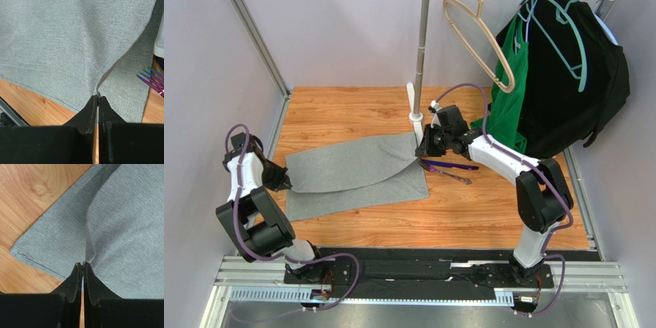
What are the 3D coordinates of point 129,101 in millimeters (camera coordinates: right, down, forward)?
(82, 34, 245)

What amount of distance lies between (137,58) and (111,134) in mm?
213

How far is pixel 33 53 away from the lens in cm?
37.5

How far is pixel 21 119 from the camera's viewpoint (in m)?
0.53

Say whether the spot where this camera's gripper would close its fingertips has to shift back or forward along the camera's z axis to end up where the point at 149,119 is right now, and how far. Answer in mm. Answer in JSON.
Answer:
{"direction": "forward", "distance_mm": 81}

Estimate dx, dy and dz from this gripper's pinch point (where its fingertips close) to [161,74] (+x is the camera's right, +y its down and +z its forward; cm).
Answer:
(10.1, -2.9, 5.6)

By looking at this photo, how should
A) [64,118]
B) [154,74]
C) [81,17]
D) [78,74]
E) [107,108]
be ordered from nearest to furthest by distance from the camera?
[107,108]
[154,74]
[81,17]
[78,74]
[64,118]

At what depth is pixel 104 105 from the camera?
11.1 centimetres

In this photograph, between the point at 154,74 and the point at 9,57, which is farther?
the point at 9,57

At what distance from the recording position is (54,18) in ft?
1.04

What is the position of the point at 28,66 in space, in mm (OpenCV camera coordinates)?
(-138, -40, 395)

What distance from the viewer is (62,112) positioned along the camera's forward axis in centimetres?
36.3

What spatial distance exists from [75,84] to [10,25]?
0.26 meters

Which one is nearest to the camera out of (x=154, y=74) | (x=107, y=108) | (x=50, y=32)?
(x=107, y=108)

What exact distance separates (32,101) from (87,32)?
0.899 ft

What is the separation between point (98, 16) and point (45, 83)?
0.697ft

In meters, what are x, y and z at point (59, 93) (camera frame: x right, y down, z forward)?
(-0.053, 0.028, 0.357)

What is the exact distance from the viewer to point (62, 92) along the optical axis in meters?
0.35

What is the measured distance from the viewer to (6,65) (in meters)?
0.48

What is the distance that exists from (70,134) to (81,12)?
10.61 inches

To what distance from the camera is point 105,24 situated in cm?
24.3

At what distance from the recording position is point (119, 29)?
230 millimetres

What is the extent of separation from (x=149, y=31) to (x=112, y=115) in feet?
0.55

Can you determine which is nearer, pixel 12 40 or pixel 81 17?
pixel 81 17

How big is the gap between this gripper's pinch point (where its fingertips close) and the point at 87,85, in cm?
13.7

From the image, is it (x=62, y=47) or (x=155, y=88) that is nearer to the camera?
(x=155, y=88)

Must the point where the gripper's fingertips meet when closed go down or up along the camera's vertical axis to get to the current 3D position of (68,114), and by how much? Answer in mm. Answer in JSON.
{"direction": "down", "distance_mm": 61}
